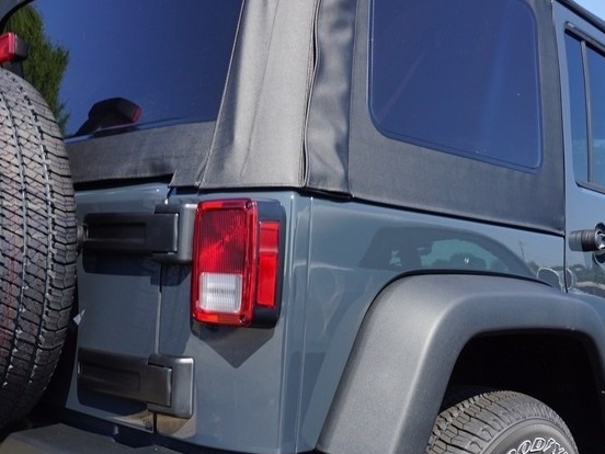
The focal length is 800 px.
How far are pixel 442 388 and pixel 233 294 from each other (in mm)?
512

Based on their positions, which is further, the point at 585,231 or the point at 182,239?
the point at 585,231

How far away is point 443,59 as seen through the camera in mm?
2146

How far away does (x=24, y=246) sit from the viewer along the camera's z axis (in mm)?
1773

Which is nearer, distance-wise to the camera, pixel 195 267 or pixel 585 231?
pixel 195 267

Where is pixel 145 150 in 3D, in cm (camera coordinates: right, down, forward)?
(-38, -18, 195)

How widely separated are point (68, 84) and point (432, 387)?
4.75 feet

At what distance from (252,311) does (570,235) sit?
1.30 meters

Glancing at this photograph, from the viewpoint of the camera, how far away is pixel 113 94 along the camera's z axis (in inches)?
87.2

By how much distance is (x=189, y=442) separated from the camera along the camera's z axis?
1675 millimetres

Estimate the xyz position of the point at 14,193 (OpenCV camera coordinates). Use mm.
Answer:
(-640, -73, 1791)

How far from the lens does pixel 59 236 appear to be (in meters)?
1.83

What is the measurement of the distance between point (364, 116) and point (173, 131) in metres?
0.45

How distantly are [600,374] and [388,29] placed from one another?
117 centimetres

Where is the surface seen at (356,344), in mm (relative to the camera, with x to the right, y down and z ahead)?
(119, 259, 1743)

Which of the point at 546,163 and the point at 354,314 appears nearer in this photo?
the point at 354,314

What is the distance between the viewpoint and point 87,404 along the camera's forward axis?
6.40ft

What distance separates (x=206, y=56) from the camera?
1927mm

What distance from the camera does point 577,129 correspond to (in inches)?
104

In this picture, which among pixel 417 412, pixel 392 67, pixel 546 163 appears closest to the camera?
pixel 417 412

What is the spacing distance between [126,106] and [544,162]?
1222mm

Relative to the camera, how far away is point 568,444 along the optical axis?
218cm

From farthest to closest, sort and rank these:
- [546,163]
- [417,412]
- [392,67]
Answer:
[546,163], [392,67], [417,412]
